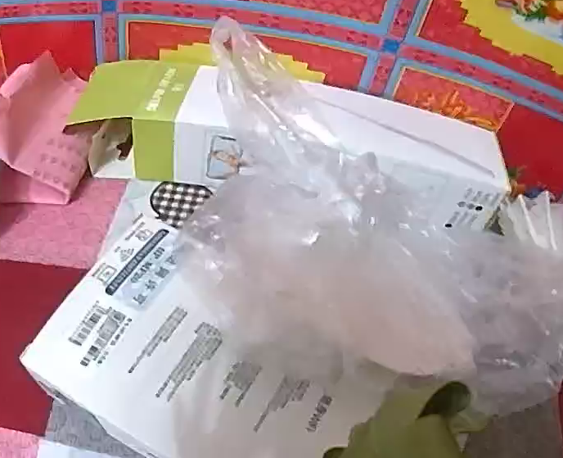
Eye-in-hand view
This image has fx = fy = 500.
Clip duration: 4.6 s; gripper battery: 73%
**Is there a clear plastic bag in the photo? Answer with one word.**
Yes

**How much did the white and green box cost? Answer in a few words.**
Can't tell from the photo.

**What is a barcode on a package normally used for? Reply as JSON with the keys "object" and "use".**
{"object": "barcode", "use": "scanning to identify a product"}

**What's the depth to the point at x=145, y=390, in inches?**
Approximately 5.8 in.

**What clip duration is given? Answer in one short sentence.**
The clip duration is 4.6 s.

